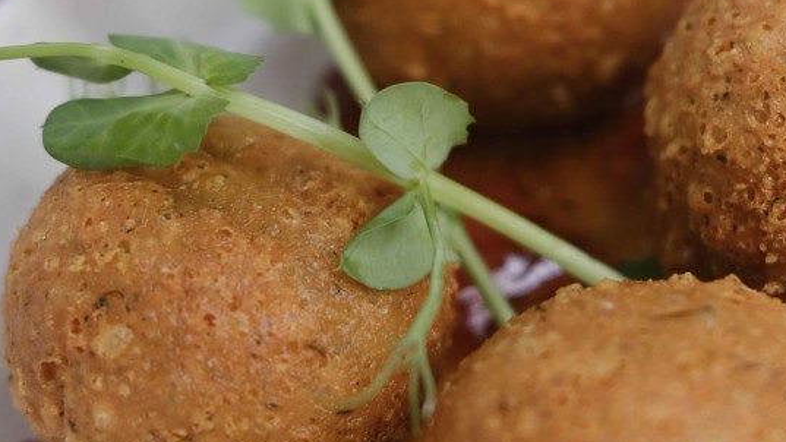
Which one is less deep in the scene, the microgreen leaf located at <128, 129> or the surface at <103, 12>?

the microgreen leaf located at <128, 129>

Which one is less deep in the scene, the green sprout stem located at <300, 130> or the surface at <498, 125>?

the green sprout stem located at <300, 130>

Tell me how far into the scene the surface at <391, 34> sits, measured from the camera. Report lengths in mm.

235 mm

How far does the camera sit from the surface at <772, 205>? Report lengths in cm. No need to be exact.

20 cm

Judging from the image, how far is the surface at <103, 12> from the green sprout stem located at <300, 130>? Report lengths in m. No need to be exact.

0.06 m

